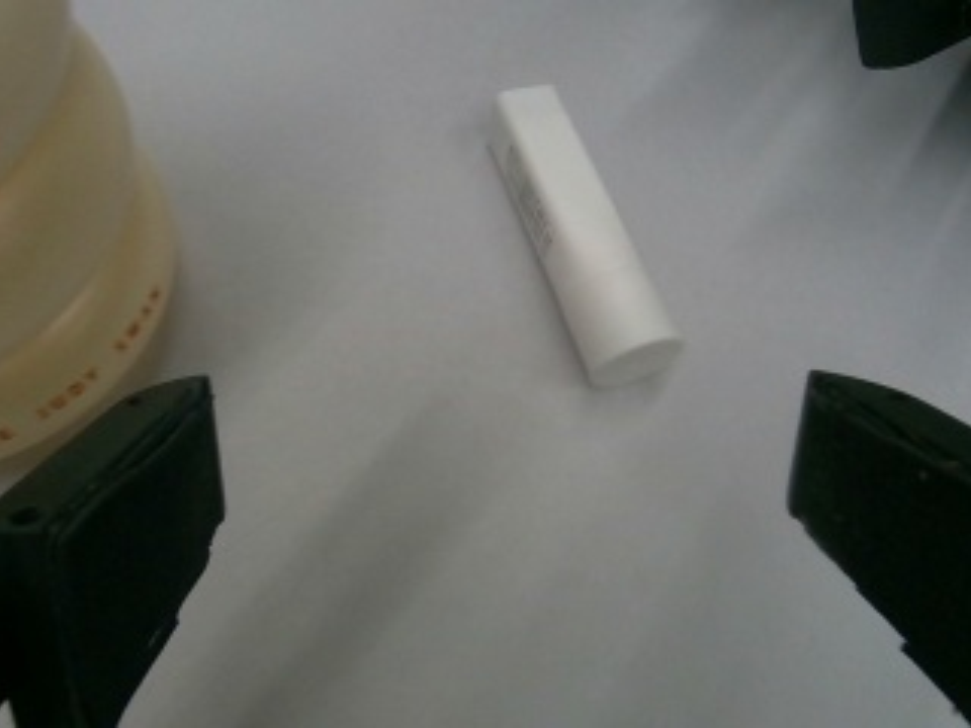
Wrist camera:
Query: Across, is the white rectangular tube bigger than 4 cm? (yes/no)
Result: no
Query: How long is the white rectangular tube from one end to the other in cm?
Result: 9
